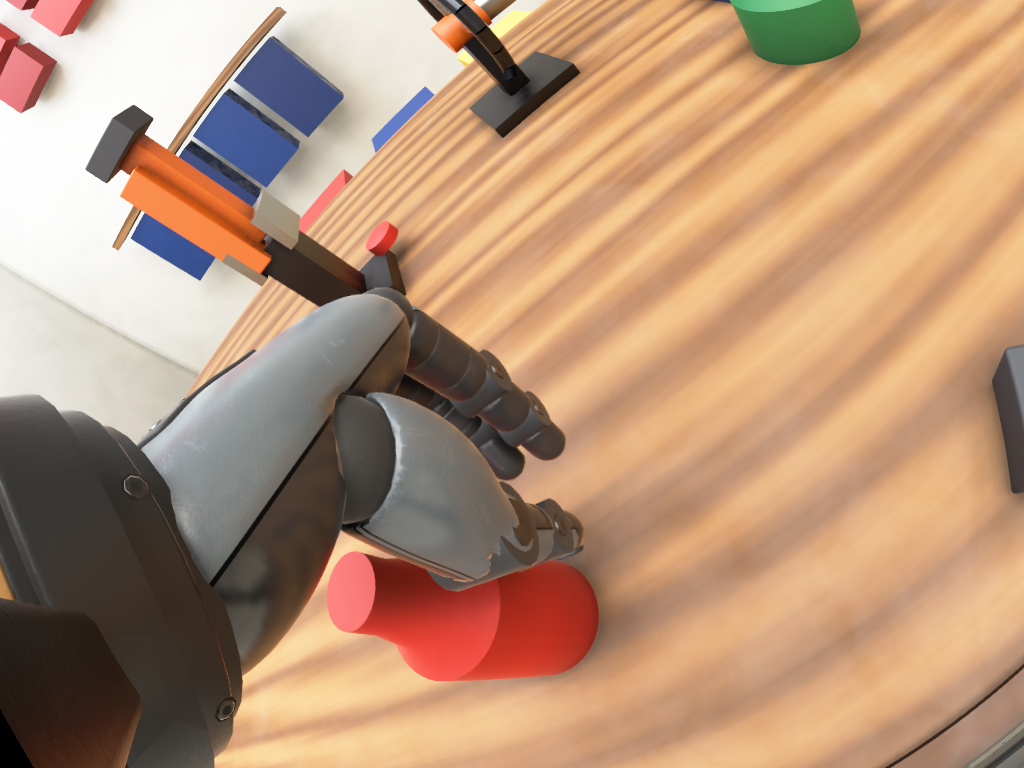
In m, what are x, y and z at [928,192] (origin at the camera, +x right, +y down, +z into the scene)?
(0.219, -0.101, 0.184)

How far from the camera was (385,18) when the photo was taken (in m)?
2.128

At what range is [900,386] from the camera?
0.169 m

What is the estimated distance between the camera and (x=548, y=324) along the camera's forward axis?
318 mm

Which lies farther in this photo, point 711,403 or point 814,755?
point 711,403

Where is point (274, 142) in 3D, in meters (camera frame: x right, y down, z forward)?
(-1.232, -1.253, 2.174)

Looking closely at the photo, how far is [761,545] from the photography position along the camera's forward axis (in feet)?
0.602

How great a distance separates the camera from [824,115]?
24.3 centimetres

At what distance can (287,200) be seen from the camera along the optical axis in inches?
105.13

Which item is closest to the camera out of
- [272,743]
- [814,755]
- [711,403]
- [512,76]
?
[814,755]

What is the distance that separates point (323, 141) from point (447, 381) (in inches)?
115.83

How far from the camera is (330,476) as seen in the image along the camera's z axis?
0.242 ft

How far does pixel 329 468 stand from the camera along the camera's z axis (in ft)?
0.243

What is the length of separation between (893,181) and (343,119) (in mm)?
2905

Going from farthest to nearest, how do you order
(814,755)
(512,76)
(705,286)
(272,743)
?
(512,76), (272,743), (705,286), (814,755)

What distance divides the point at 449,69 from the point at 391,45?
14.58 inches

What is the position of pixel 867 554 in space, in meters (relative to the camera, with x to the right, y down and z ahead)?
(0.140, 0.067, 0.153)

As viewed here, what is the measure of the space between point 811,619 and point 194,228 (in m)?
0.481

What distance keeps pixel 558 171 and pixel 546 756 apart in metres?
0.406

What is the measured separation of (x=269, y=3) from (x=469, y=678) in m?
2.964

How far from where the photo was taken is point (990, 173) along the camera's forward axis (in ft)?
0.524

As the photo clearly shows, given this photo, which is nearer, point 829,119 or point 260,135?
point 829,119

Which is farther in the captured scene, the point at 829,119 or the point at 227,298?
the point at 227,298
